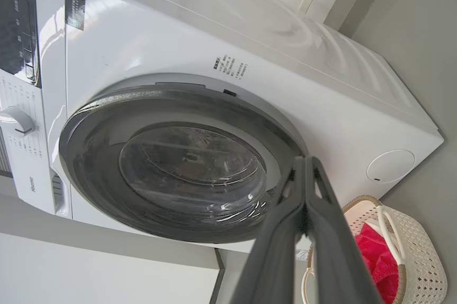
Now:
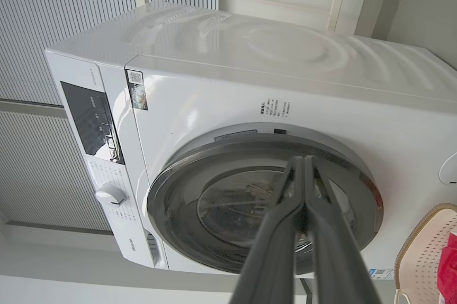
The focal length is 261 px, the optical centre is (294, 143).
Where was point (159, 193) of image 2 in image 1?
[77, 130]
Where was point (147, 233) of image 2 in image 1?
[53, 175]
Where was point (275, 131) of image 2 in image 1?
[224, 91]
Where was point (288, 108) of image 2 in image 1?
[244, 71]
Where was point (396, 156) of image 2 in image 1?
[335, 144]
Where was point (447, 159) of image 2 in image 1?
[377, 157]
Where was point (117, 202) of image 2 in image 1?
[23, 130]
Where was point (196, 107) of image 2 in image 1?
[144, 43]
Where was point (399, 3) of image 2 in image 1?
[370, 8]
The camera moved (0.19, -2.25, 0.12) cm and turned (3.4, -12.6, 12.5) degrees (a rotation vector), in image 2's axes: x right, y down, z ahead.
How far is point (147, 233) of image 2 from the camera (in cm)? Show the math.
Same point in image 1: (53, 175)
Lens distortion: too large to triangulate
Depth ≈ 64.1 cm
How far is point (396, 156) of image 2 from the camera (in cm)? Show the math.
Same point in image 1: (335, 144)
Lens distortion: small
Corrected for the turn = (335, 144) rotated by (-3.4, 12.6, -12.5) degrees = (397, 144)
Disparity in y = 144 - 156 = -12 px
Pixels from centre = 144 - 143 = 1 px
Depth = (focal length · move down - pixels from centre · move ahead) / disparity = (261 · (-2.25) - 1 · 0.12) / (-12) = (-587.25 - 0.12) / (-12) = -587.37 / (-12) = 48.9 cm
